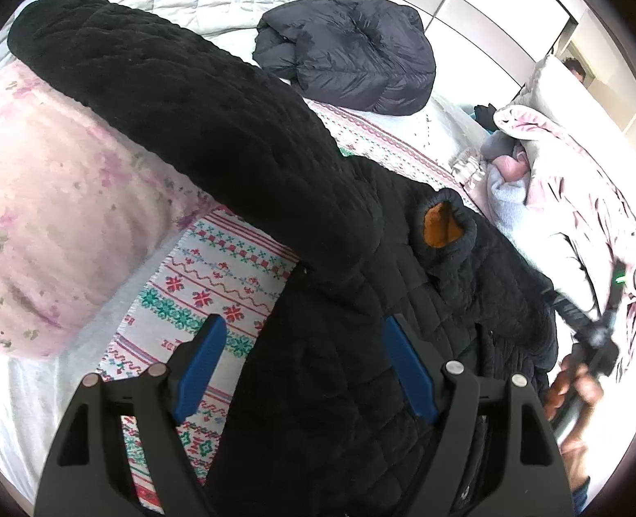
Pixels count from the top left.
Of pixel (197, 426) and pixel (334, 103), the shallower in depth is pixel (197, 426).
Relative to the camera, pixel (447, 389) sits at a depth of 6.6 cm.
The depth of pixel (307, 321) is 16.8 cm.
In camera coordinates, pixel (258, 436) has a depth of 12.5 cm.
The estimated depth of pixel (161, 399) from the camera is 5.6 cm.
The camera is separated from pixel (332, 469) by 12.7 cm.
